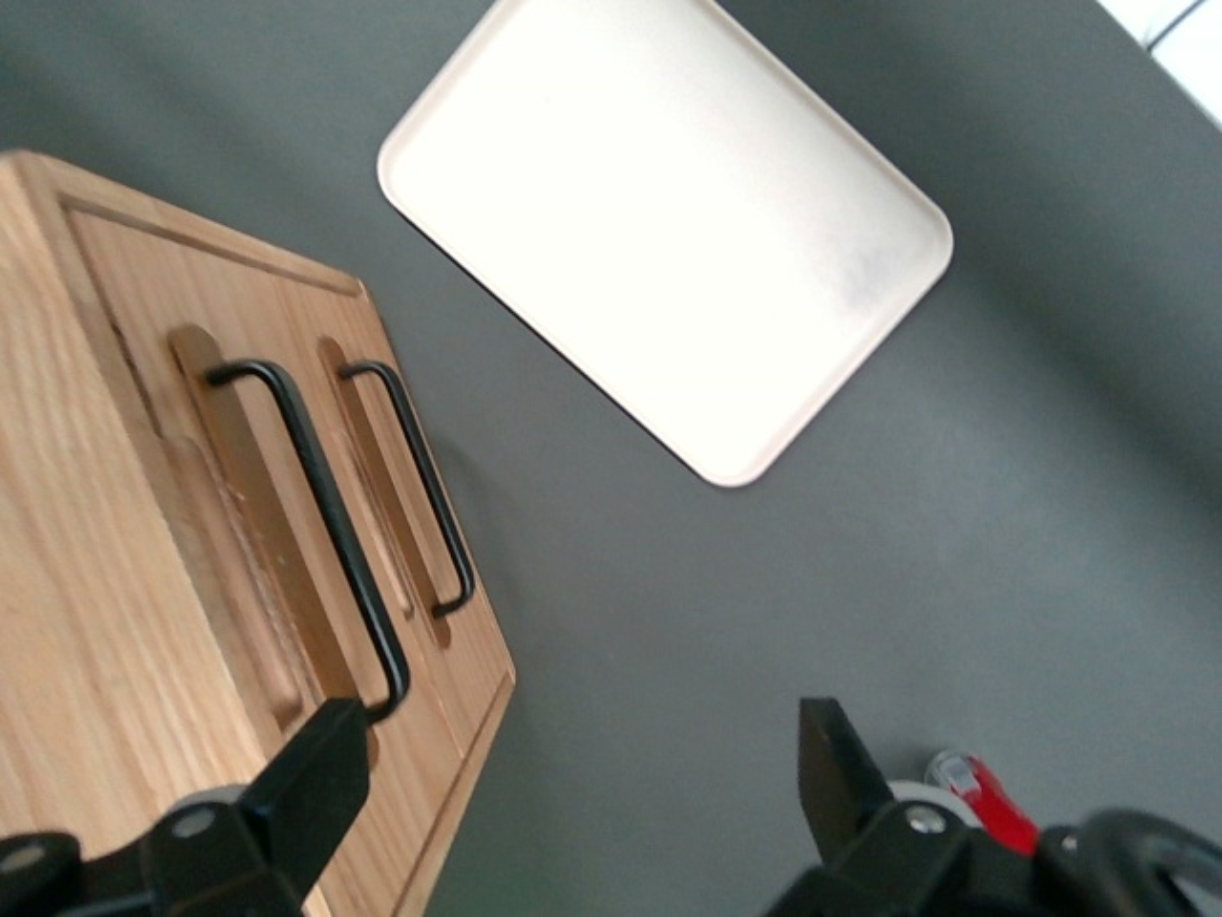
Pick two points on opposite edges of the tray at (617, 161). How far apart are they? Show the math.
Physical span ≈ 27.0 cm
Opposite edges: (542, 335), (782, 66)
Apparent span = √((782 − 542)² + (335 − 66)²) = 361 px
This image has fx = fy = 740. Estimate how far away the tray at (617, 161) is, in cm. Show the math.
Depth = focal length × physical span ÷ apparent span = 740 × 27.0 ÷ 361 = 55.3 cm
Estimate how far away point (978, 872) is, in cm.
9.1
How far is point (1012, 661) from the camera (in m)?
0.592
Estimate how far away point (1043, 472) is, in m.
0.574
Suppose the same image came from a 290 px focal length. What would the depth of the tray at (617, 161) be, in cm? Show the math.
Depth = focal length × physical span ÷ apparent span = 290 × 27.0 ÷ 361 = 21.7 cm
